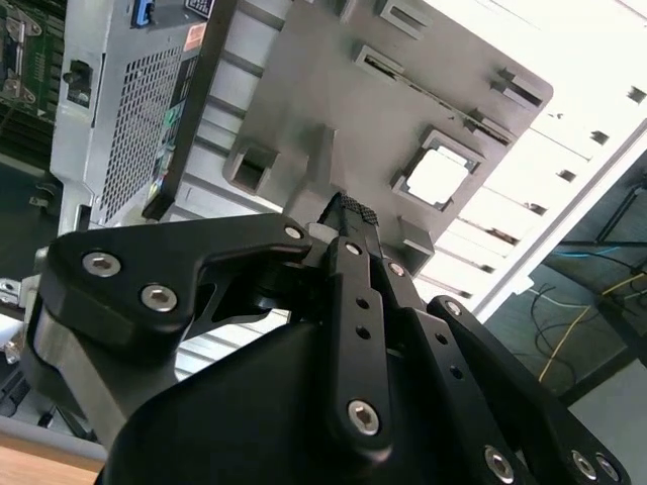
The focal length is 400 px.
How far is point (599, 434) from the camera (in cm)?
159.4
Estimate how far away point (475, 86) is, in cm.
32.4
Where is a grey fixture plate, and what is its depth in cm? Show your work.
Position in the image: (313, 88)
Endpoints: (267, 65), (493, 169)
Size in pixels = sqrt((493 - 267)**2 + (169 - 65)**2) = 249 px
True size ~ 21.7 cm
Depth = focal length * true size / size in pixels = 400 * 21.7 / 249 = 34.9 cm
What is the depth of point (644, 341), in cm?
123.1
